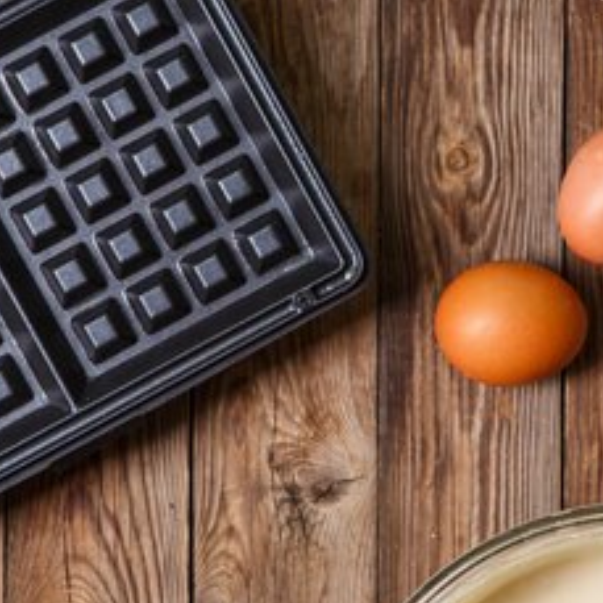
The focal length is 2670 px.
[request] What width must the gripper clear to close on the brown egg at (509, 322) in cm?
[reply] 4.6 centimetres
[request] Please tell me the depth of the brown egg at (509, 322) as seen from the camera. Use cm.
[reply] 99.2 centimetres
